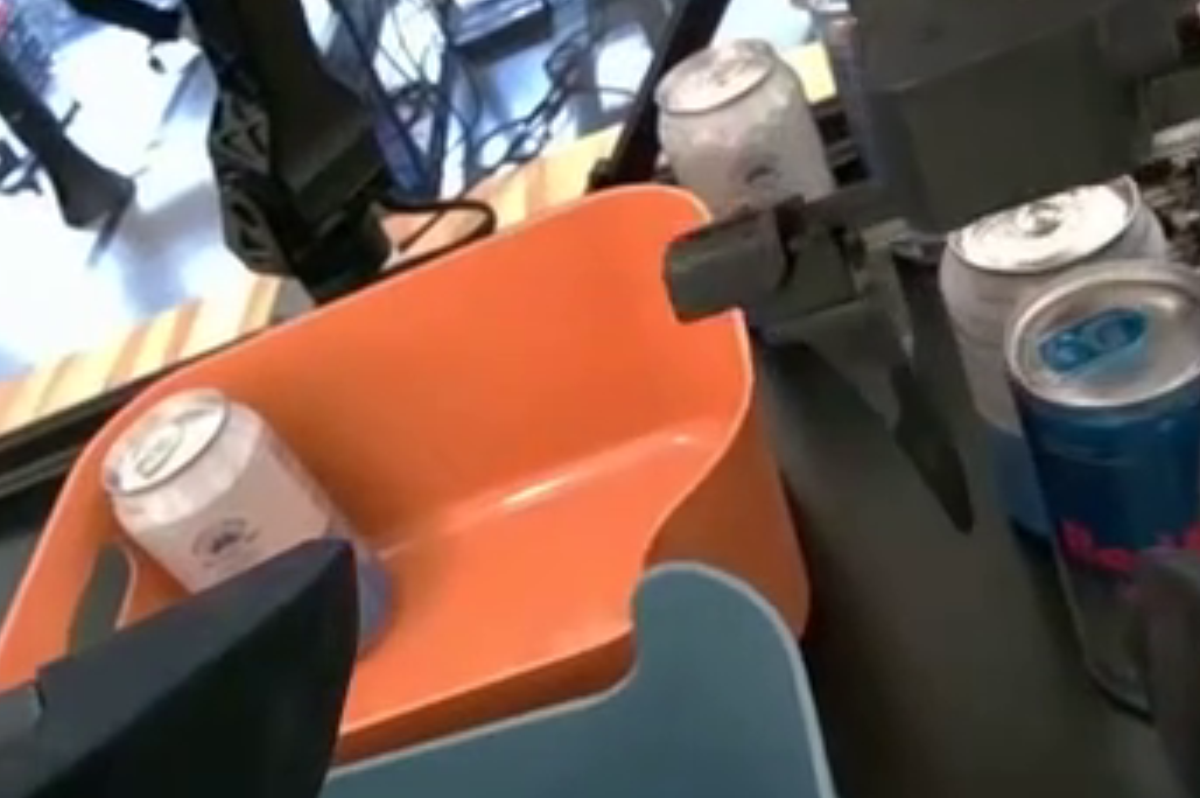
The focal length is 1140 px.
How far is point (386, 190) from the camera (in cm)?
63.0
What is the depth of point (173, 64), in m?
4.05
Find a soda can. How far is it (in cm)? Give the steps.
Pixel: (743, 138)
Edge pixels: (669, 154), (805, 109)
Size in the image = √((805 - 669)² + (154 - 109)²) = 143 px
Real size ≈ 6.0 cm
Distance = focal length × real size / size in the image = 1140 × 6.0 / 143 = 47.8 cm
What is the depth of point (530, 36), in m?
2.87
